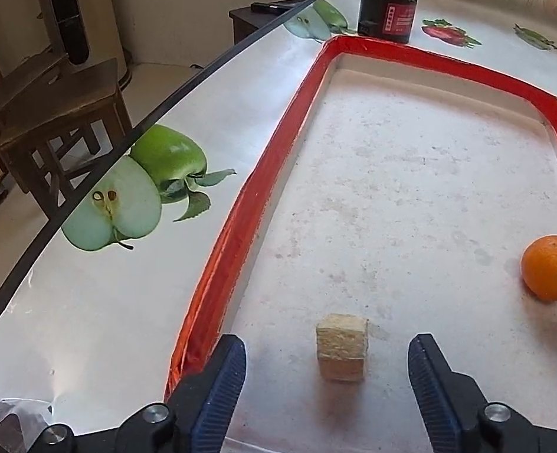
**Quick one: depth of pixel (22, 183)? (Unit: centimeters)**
127.2 centimeters.

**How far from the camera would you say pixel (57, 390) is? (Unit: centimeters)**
12.8 centimeters.

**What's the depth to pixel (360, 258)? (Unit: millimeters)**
171 millimeters.

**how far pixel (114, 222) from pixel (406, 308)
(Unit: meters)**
0.150 meters.

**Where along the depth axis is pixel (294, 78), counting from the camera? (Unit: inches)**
10.6 inches.

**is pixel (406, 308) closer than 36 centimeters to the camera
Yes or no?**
Yes.

